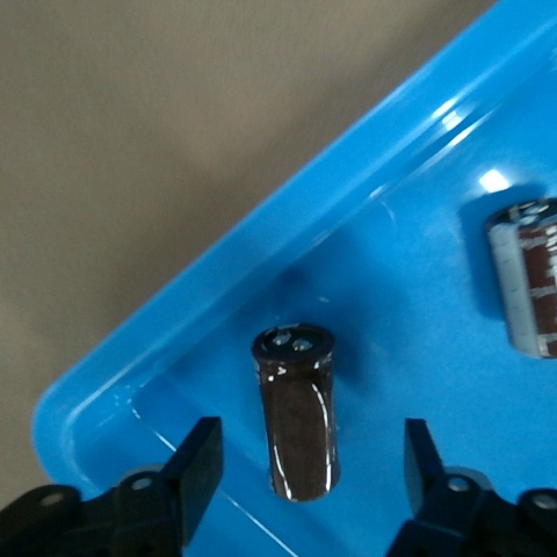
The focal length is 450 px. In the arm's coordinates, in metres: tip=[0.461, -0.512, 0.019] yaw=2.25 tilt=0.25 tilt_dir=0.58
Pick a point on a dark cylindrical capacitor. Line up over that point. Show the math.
Dark cylindrical capacitor: at (298, 409)
Spot straight below the gripper: (312, 453)
Gap right in the picture ≈ -0.004 m
Gap up in the picture ≈ 0.021 m
Picture right, in the arm's axes = (cos(yaw), sin(yaw)) = (cos(2.25), sin(2.25)) = (-0.628, 0.778)
Picture up, in the arm's axes = (-sin(yaw), cos(yaw)) = (-0.778, -0.628)
Move = gap right × picture right + gap up × picture up = -0.004 × (-0.628, 0.778) + 0.021 × (-0.778, -0.628) = (-0.014, -0.016) m
Target = tip + move = (0.461, -0.512) + (-0.014, -0.016) = (0.447, -0.528) m
Length of the move = √((-0.014)² + (-0.016)²) = 0.021 m
Already lined up (within 0.02 m)? 0.021 ≥ 0.02, so no
